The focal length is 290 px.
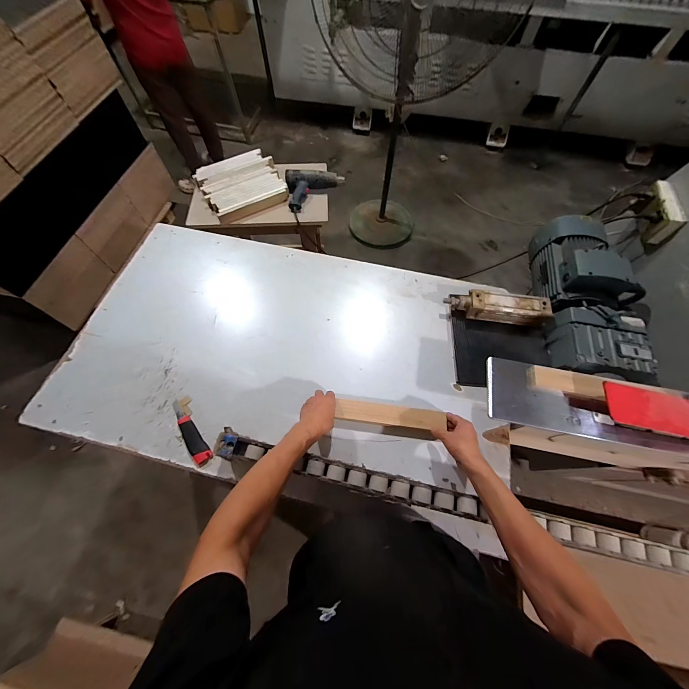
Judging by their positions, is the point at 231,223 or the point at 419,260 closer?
the point at 231,223

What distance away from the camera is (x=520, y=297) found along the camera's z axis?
77.9 cm

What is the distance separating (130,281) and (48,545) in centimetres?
124.0

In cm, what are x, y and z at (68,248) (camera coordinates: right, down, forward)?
(-138.0, -48.2, 144.4)

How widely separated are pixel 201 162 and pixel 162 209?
57.9cm

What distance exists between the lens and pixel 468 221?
2.084 metres

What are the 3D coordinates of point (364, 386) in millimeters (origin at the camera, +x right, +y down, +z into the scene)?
(54, 110, 756)

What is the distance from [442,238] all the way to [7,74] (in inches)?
91.23

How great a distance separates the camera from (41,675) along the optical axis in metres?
0.919

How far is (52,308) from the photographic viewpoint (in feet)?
4.585

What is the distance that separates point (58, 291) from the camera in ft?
4.656

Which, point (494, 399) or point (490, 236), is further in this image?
point (490, 236)

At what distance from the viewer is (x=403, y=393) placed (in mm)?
748

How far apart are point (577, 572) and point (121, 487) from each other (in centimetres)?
180.2

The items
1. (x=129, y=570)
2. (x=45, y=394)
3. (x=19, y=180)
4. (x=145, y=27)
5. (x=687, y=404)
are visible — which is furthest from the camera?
(x=145, y=27)

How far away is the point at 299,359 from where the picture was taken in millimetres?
790

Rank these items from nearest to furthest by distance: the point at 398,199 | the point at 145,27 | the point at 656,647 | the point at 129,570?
the point at 656,647, the point at 129,570, the point at 145,27, the point at 398,199

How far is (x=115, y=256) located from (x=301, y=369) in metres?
1.674

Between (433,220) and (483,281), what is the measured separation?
2.368ft

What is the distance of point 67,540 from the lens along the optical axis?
4.108ft

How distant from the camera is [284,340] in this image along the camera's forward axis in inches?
31.56

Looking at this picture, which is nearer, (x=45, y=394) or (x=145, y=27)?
(x=45, y=394)

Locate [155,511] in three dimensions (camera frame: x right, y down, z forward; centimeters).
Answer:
(-97.0, 85.5, 148.3)
